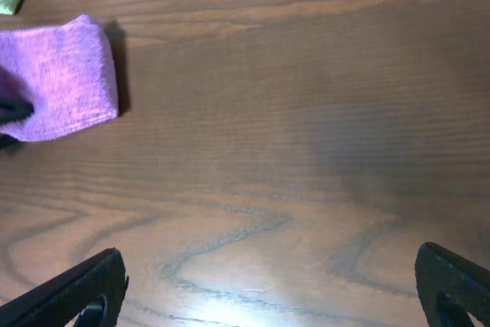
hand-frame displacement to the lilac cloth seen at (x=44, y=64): left 22.1 cm, then up 3.4 cm, then forward 23.8 cm
